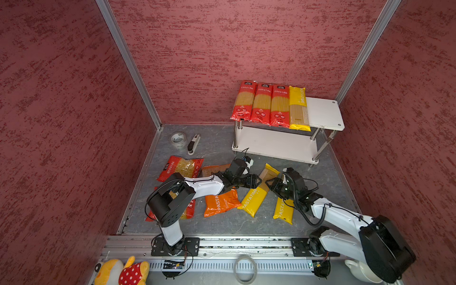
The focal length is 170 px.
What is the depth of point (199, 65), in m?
0.925
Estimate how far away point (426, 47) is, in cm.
60.5
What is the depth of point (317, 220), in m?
0.840
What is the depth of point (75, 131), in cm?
61.1
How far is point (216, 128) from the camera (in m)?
1.207
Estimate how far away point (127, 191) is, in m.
0.927
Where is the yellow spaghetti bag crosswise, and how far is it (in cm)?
(298, 116), 75.7 cm
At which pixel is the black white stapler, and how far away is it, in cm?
(192, 145), 107.7 cm
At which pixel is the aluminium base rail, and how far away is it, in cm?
(200, 254), 75.4 cm
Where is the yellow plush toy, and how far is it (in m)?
(113, 272), 0.638 m
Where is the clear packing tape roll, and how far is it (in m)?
(179, 139), 1.146 m
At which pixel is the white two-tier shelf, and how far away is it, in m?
(258, 139), 1.072 m
